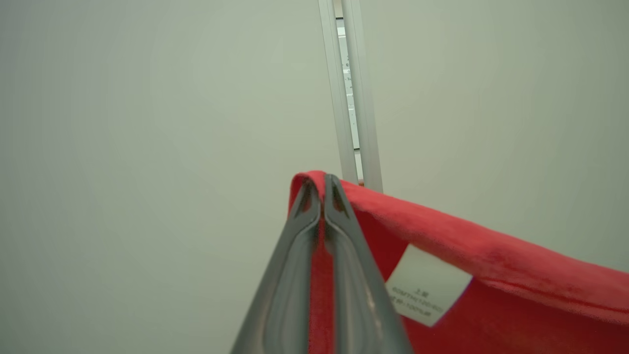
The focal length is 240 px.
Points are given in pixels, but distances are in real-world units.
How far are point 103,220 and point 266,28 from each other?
1.560 feet

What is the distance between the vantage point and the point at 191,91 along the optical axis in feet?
1.408

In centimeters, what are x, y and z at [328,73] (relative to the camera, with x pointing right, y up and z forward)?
(2.4, 18.1, 46.1)

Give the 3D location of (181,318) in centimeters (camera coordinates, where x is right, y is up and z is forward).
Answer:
(-26.4, -29.7, 45.4)

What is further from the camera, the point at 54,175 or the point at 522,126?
the point at 522,126

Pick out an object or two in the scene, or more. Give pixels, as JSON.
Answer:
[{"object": "garment", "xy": [491, 275]}]

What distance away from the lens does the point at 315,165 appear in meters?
0.476

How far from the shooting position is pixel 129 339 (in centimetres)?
44.5

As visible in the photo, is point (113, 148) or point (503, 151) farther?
point (503, 151)

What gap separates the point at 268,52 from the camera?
1.460 ft

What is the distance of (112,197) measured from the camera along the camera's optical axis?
1.441 feet

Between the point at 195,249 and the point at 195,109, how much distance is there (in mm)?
266

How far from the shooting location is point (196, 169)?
1.491 feet

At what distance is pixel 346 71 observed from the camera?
46.5 centimetres

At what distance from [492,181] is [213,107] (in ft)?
1.952

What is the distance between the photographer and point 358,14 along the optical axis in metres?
0.457

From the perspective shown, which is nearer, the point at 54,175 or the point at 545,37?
the point at 54,175

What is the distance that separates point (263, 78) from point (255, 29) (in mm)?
90
